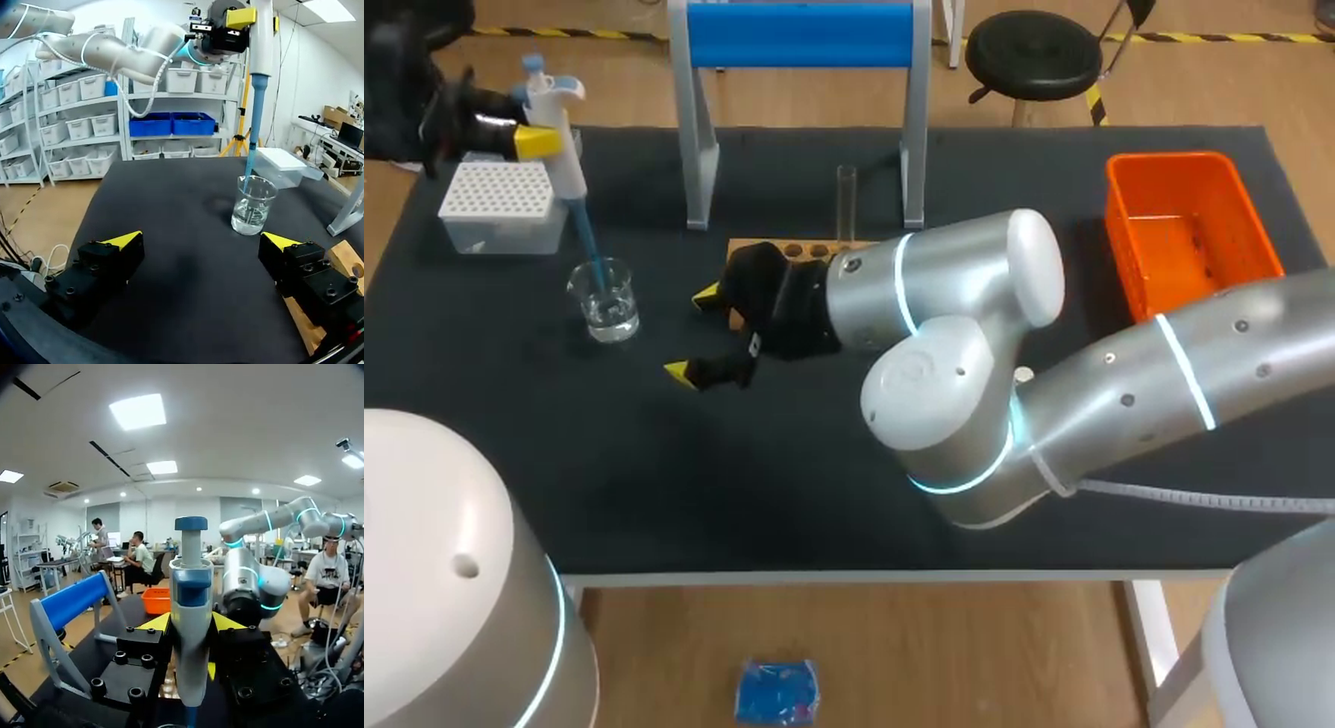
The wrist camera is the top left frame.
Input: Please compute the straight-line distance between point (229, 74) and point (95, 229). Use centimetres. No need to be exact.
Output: It's about 202 cm.
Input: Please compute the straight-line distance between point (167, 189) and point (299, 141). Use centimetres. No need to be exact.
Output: It's about 272 cm.
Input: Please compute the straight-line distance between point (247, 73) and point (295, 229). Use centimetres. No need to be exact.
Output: It's about 157 cm.
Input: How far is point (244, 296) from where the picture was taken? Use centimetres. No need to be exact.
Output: Close to 16 cm.
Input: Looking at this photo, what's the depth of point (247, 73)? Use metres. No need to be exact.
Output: The camera is 1.23 m from point (247, 73).
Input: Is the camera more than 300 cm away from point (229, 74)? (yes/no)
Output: no
